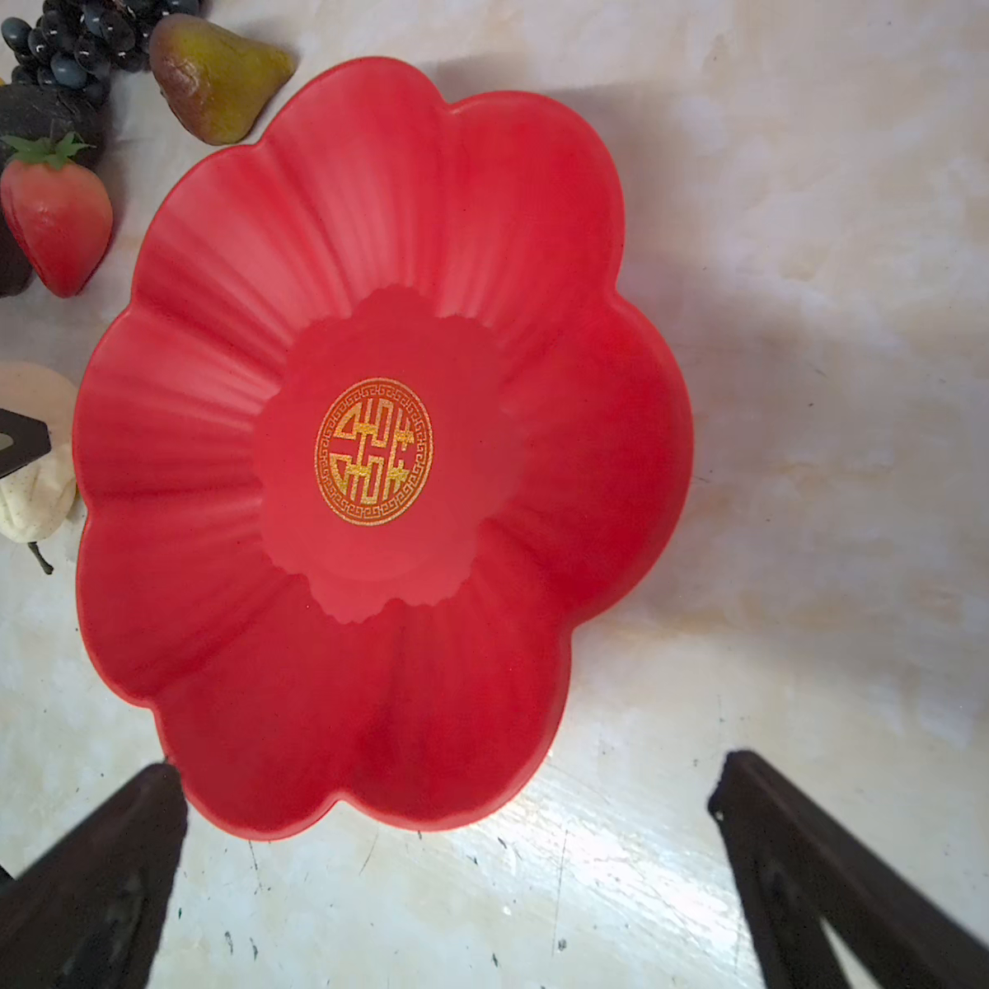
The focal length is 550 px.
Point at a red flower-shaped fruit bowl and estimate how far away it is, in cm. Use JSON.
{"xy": [386, 410], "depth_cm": 23.9}
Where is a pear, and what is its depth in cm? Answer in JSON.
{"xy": [221, 73], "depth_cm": 27.1}
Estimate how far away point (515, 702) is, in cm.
16.3
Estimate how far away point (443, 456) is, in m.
0.224
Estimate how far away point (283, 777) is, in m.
0.188
